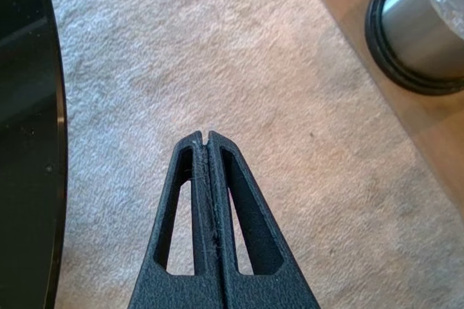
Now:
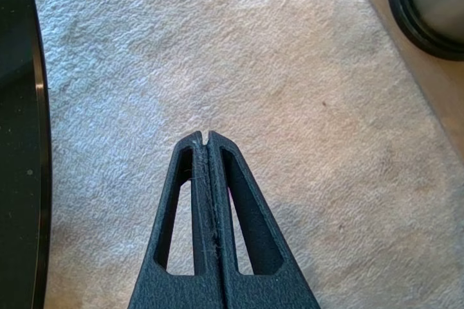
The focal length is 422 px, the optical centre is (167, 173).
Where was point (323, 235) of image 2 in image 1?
[315, 259]
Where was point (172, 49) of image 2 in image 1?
[170, 85]
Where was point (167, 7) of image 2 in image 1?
[164, 47]
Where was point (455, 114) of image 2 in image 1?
[434, 144]
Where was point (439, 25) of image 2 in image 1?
[414, 64]
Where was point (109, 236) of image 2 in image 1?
[109, 260]
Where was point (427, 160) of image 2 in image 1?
[410, 187]
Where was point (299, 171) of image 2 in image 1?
[290, 198]
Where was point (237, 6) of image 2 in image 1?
[228, 47]
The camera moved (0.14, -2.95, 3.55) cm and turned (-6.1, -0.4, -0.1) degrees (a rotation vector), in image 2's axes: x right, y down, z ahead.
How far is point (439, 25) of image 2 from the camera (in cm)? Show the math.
In image 1: (414, 64)
Lens distortion: too large to triangulate
Estimated depth ≈ 63.3 cm
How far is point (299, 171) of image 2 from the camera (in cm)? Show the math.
In image 1: (290, 198)
Lens distortion: small
Corrected for the turn = (290, 198) rotated by (6.1, 0.4, 0.1) degrees = (293, 153)
Parallax in y = 153 − 171 = -18 px
Pixels from centre = 153 − 173 = -20 px
Depth = (focal length × move down − pixels from centre × move ahead) ÷ parallax = (422 × (-2.95) − (-20) × 3.55) ÷ (-18) = (-1244.9 − (-71)) ÷ (-18) = -1173.9 ÷ (-18) = 65.2 cm
